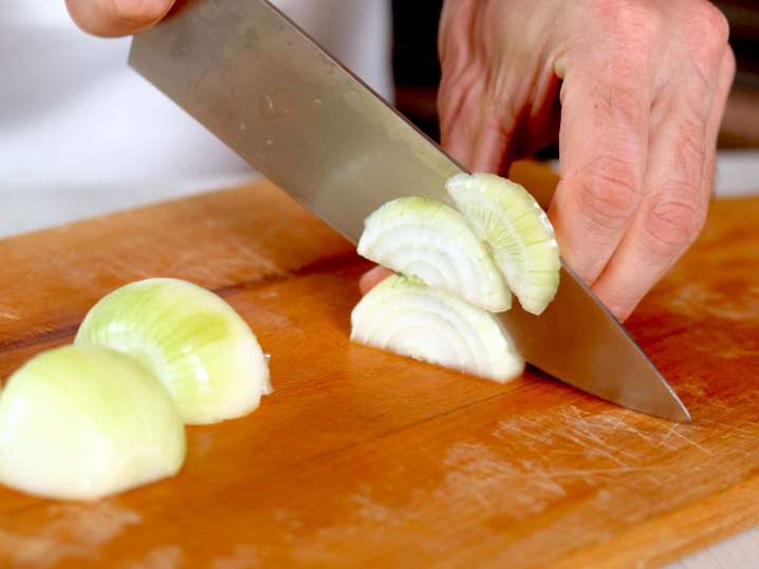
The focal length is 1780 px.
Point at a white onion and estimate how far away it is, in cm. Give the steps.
Location: (433, 328)
Opposite edges: (359, 303), (522, 360)
Apparent size = sqrt((522 - 359)^2 + (360 - 303)^2) = 173 px
True size ≈ 6.5 cm
Distance = focal length * true size / apparent size = 1780 * 6.5 / 173 = 66.9 cm
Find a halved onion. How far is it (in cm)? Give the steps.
Location: (183, 346)
Opposite edges: (105, 298), (263, 393)
Apparent size = sqrt((263 - 105)^2 + (393 - 298)^2) = 184 px
True size ≈ 6.4 cm
Distance = focal length * true size / apparent size = 1780 * 6.4 / 184 = 61.9 cm
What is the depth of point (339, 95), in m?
0.689
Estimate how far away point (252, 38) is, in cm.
69.6
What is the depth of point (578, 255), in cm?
66.7
